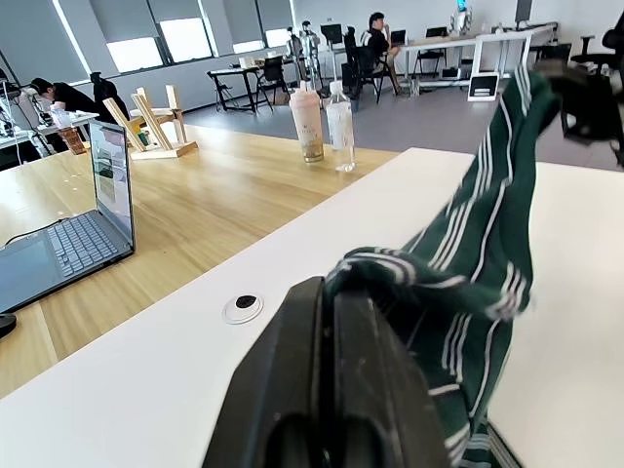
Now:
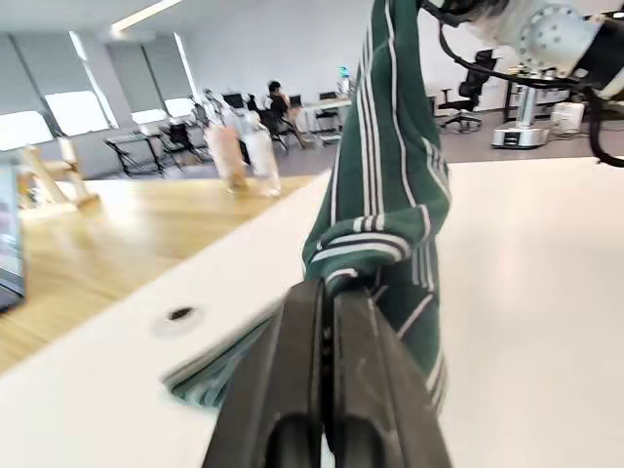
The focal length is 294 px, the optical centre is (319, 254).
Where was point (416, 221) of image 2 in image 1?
moved
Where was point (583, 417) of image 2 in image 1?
out of view
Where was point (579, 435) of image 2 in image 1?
out of view
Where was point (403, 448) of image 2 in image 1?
on the gripper
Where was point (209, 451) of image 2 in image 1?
on the gripper
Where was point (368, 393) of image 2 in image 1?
on the gripper
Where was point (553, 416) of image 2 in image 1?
out of view
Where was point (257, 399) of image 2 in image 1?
on the gripper
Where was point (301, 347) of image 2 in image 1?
on the gripper
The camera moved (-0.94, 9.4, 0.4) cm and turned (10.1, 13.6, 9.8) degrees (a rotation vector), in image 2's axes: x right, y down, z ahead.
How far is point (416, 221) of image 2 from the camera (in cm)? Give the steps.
Match in image 1: it moved, so can't triangulate
Estimated depth ≈ 11.2 cm
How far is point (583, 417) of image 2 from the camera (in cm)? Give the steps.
Match in image 1: out of view, so can't triangulate
Estimated depth ≈ 21.9 cm
